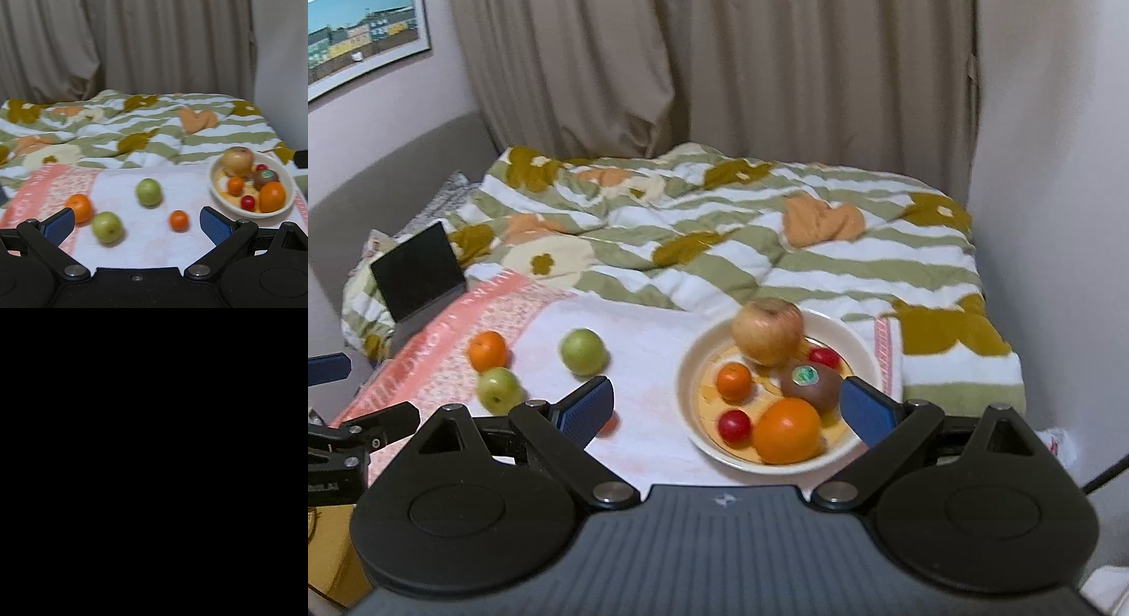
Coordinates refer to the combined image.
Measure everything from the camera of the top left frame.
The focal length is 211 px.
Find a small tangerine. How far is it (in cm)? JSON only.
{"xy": [178, 220], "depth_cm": 34.7}
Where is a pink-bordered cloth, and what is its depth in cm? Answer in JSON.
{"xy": [126, 250], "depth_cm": 33.9}
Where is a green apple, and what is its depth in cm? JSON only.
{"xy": [106, 226], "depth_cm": 33.4}
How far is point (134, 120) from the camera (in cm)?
110.0
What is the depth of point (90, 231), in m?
0.38
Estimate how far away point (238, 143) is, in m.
0.86
